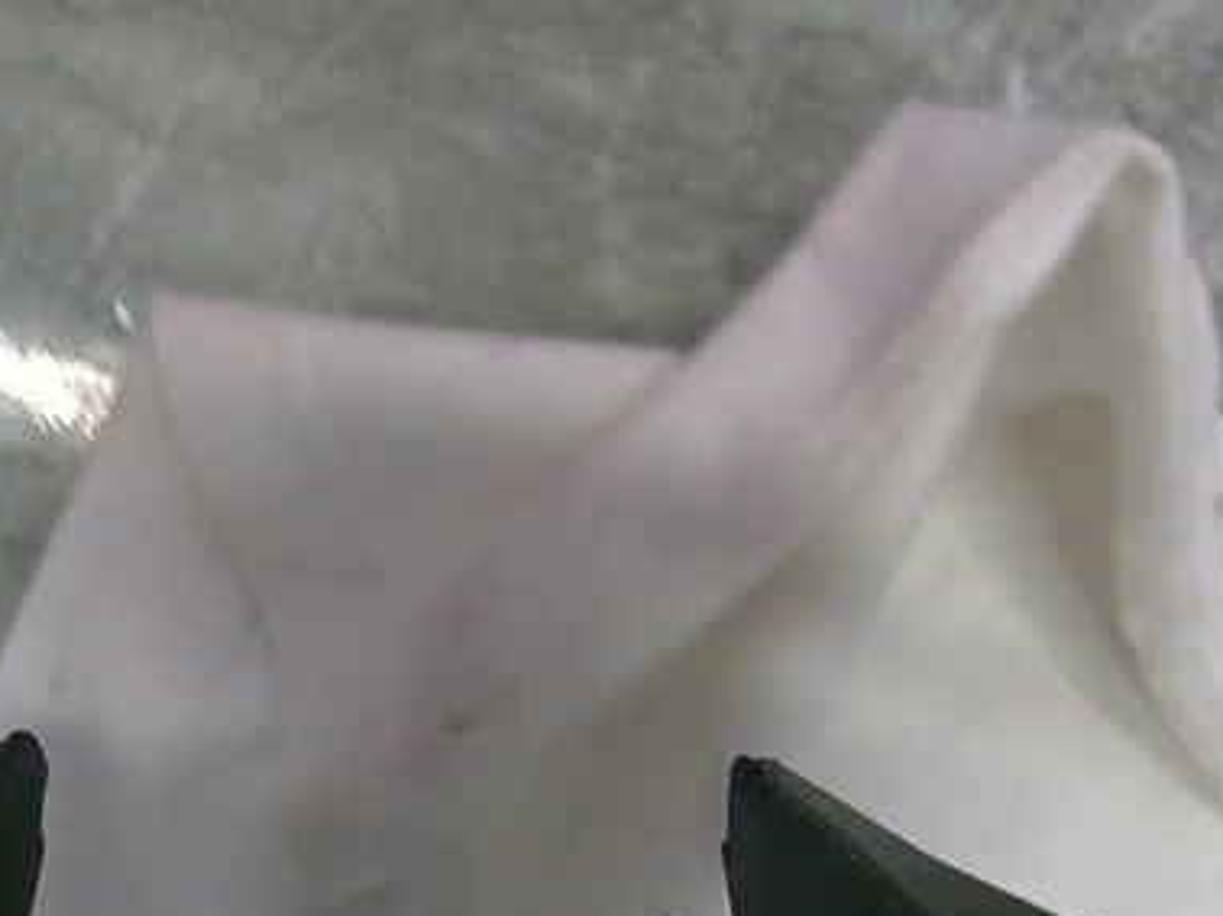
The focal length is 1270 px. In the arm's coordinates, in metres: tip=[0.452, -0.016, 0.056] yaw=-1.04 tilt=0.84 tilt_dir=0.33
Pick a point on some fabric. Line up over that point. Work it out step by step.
Fabric: at (412, 629)
Where the gripper would land: (343, 741)
Error right in the image ≈ 0.010 m
Error up in the image ≈ 0.016 m
Image right, in the arm's axes = (cos(yaw), sin(yaw)) = (cos(-1.04), sin(-1.04)) = (0.506, -0.862)
Image up, in the arm's axes = (-sin(yaw), cos(yaw)) = (0.862, 0.506)
Move = error right × image right + error up × image up = 0.010 × (0.506, -0.862) + 0.016 × (0.862, 0.506) = (0.019, -0.001) m
Goal = tip + move = (0.452, -0.016) + (0.019, -0.001) = (0.471, -0.017) m
Distance to move = √(0.019² + (-0.001)²) = 0.019 m
Already lined up (within 0.02 m)? 0.019 < 0.02, so yes
